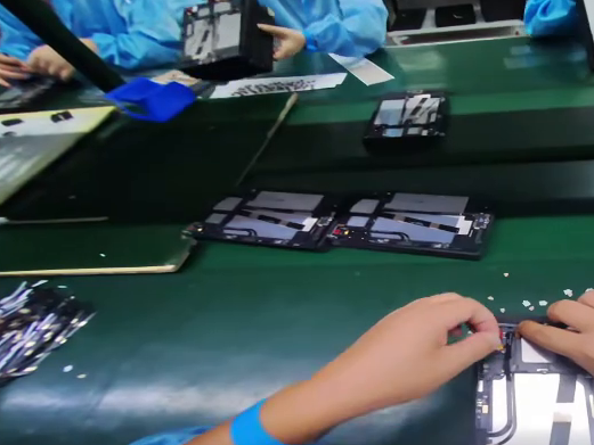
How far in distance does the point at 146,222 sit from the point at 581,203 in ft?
2.431

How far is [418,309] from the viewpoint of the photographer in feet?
0.838

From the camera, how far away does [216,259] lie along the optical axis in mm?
695

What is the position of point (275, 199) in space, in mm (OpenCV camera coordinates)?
(-31, -50, 746)

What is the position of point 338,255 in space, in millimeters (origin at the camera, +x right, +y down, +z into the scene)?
(54, 62, 595)

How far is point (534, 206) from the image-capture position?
500 millimetres

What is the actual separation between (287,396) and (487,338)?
142 mm

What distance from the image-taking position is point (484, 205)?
1.765 ft

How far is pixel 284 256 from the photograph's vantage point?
0.637 metres

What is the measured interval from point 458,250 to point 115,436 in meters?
0.519

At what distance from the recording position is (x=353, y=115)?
0.908 metres

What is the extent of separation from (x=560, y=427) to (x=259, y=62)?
105.3 centimetres

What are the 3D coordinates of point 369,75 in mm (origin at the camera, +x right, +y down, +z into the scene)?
(189, -500, 1071)

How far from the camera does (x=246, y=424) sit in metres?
0.236

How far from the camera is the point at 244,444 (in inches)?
8.97

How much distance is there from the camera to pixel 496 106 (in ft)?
2.645
